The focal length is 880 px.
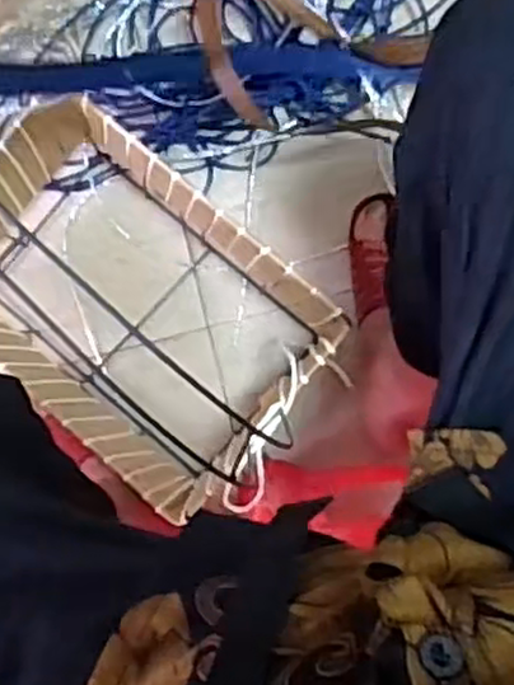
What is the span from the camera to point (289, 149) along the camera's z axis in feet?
2.911

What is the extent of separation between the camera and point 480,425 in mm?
458

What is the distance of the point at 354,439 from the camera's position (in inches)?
32.89

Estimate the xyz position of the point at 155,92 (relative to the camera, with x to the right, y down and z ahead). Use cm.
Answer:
(-10.3, -25.5, 90.1)

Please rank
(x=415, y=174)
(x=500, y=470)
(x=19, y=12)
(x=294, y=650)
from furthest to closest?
(x=19, y=12) → (x=415, y=174) → (x=500, y=470) → (x=294, y=650)

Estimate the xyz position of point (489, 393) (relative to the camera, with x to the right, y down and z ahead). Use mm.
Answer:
(118, 26, 456)

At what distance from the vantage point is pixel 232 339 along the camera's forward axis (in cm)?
89.5

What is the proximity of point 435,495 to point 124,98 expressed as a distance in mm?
593

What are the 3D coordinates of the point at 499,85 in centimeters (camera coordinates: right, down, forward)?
(11.7, -12.5, 43.9)

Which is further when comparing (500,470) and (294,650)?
(500,470)

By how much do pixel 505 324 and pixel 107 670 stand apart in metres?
0.264

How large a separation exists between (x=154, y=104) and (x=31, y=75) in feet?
0.423

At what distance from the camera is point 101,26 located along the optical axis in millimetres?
896

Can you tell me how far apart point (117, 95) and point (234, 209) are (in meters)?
0.166

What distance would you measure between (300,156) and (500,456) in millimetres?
507

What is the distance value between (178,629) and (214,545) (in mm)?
53

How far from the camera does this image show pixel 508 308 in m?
0.449

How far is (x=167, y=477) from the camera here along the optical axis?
74.9cm

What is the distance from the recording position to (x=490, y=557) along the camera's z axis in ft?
1.196

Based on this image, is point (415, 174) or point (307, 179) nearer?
point (415, 174)

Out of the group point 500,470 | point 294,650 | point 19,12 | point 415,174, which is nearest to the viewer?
point 294,650

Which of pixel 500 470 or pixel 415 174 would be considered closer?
pixel 500 470

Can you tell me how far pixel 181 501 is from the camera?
29.02 inches
